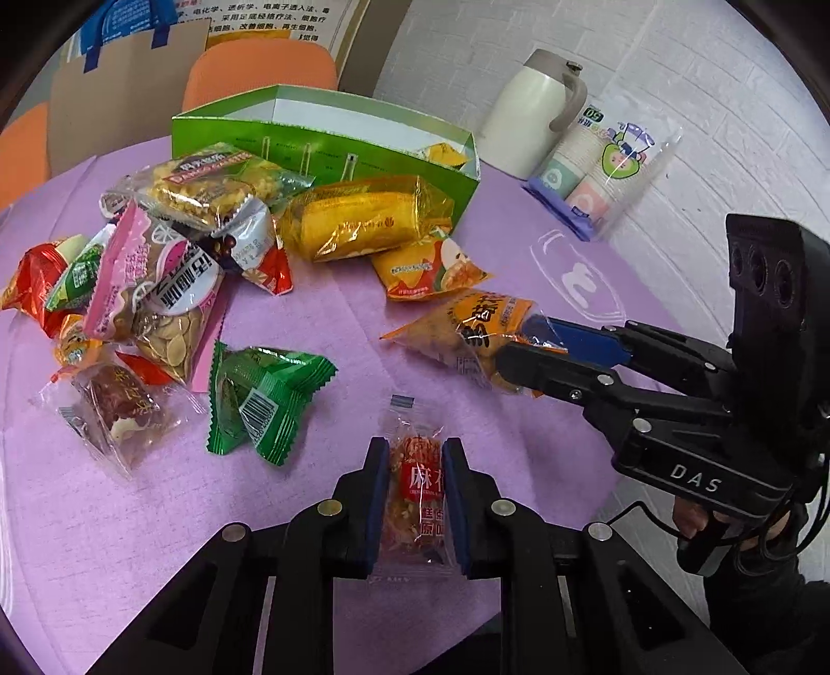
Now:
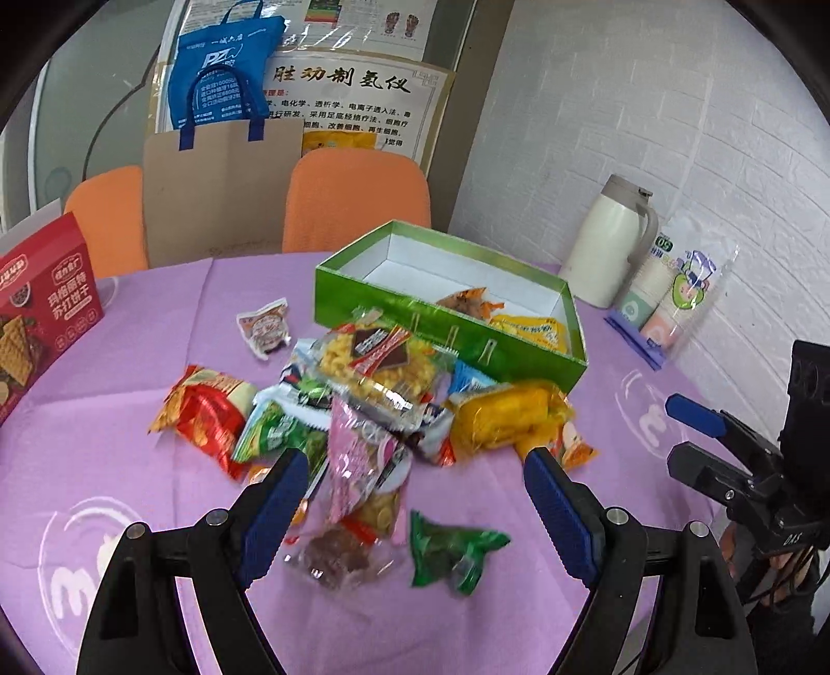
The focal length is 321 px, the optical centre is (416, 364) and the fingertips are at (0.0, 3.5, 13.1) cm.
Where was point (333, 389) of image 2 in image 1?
[140, 205]
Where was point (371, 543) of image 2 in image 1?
[159, 388]
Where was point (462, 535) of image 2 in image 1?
[256, 358]
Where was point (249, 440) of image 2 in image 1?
[62, 284]
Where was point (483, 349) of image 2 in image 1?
[343, 167]
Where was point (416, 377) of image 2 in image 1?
[243, 186]
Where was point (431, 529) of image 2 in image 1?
[223, 356]
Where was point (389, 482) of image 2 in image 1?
[184, 301]
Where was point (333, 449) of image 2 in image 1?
[112, 256]
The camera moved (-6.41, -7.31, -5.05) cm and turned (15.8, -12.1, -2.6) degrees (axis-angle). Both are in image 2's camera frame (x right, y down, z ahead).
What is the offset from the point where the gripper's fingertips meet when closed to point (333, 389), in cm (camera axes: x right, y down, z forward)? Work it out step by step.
In image 1: (140, 205)
Lens distortion: too large to triangulate
Estimated depth ≈ 21.4 cm
Right of the camera ≈ -5.7 cm
Down from the camera ≈ 1.7 cm
Offset = (right, down, depth) - fingertips = (-5.7, 1.7, 21.4) - (0.0, 3.5, 13.1) = (-5.7, -1.8, 8.3) cm
Between the fingers? no
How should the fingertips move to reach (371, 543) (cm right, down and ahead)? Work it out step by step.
In image 1: (159, 388)
Lens distortion: too large to triangulate
Estimated depth ≈ 17.1 cm
Right of the camera ≈ -2.8 cm
Down from the camera ≈ 10.8 cm
Offset = (right, down, depth) - fingertips = (-2.8, 10.8, 17.1) - (0.0, 3.5, 13.1) = (-2.8, 7.3, 4.0) cm
Between the fingers? no
